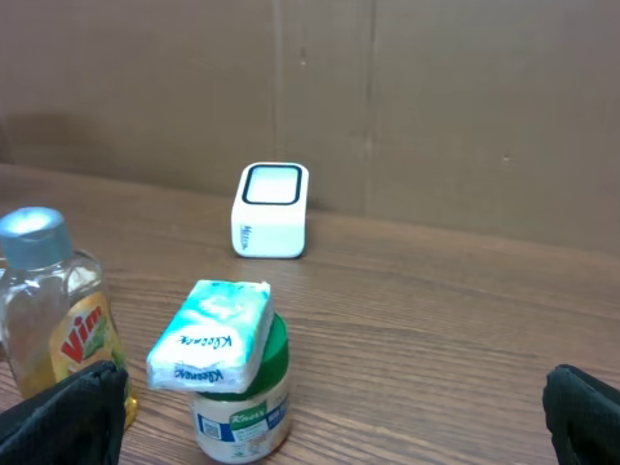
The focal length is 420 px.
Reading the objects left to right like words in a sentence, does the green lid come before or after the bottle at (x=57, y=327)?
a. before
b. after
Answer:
b
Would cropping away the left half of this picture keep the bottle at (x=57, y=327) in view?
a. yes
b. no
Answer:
b
